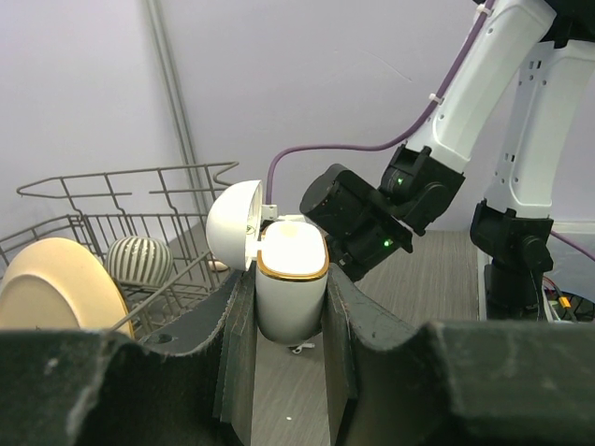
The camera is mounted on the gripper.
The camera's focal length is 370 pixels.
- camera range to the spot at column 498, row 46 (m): 0.35
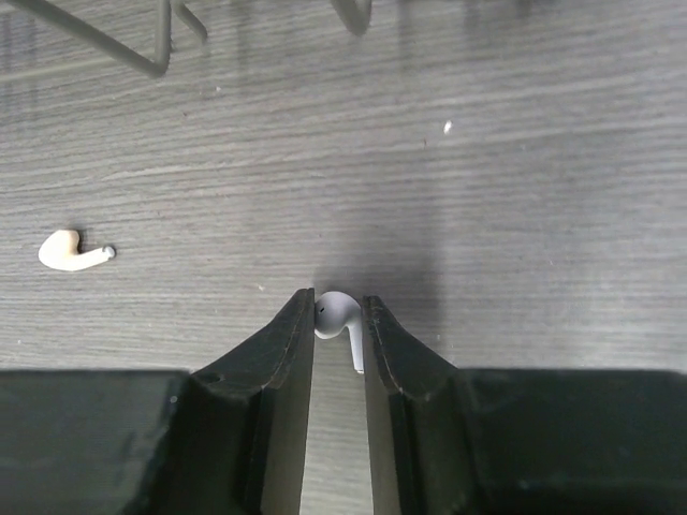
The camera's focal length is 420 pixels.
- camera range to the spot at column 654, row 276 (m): 0.13
